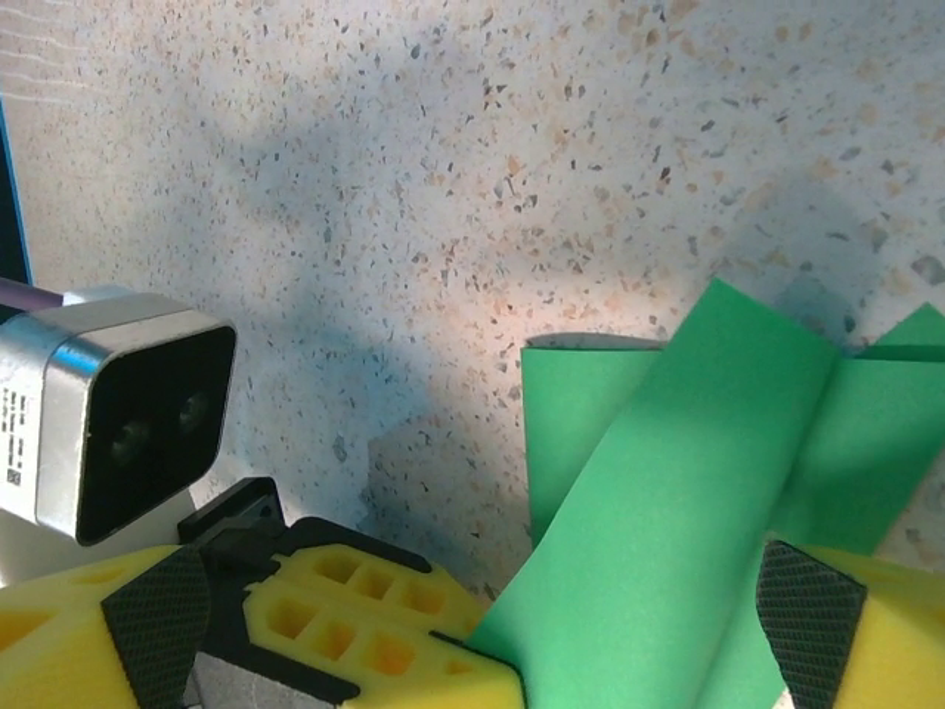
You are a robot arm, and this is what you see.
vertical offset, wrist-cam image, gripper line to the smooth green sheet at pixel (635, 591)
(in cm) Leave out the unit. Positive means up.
-1.0
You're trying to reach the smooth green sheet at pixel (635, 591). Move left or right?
right
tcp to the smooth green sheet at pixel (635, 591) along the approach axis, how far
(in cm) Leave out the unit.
0.6
